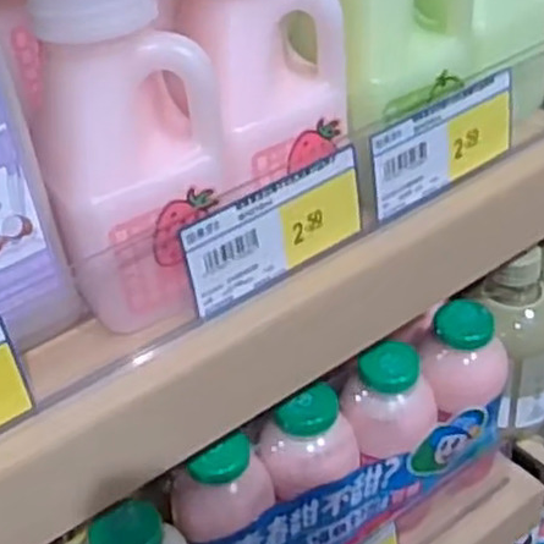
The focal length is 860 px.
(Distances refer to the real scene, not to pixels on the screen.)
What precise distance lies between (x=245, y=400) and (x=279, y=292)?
4.3 cm

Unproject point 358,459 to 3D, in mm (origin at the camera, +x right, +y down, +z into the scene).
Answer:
(46, 100, 463)

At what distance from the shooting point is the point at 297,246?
32.9cm

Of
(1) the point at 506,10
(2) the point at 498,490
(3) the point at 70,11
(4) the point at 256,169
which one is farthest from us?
(2) the point at 498,490

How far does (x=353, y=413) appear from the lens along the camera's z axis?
467 mm

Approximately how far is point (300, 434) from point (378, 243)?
13.4 centimetres

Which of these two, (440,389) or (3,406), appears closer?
(3,406)

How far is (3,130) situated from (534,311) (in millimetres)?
368

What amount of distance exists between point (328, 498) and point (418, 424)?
65 millimetres

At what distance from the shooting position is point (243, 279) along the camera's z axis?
32.0 centimetres

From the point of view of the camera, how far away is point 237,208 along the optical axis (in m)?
0.306

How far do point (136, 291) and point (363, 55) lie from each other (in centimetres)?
12.7

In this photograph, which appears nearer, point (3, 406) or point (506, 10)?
point (3, 406)

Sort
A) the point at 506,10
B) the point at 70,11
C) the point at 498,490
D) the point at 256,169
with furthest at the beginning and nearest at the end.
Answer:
the point at 498,490
the point at 506,10
the point at 256,169
the point at 70,11

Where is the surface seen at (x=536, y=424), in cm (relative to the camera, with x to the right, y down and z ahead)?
(17.0, 9.8, 55.9)

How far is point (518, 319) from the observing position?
1.773 ft

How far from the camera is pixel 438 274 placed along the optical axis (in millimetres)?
379

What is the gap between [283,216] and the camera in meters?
0.319

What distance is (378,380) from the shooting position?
18.17 inches

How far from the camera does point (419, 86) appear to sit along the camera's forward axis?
34.4 cm

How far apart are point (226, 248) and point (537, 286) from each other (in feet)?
0.947

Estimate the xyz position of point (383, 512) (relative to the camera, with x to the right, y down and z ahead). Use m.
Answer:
(0.063, 0.137, 0.492)

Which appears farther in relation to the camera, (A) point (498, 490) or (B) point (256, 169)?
(A) point (498, 490)
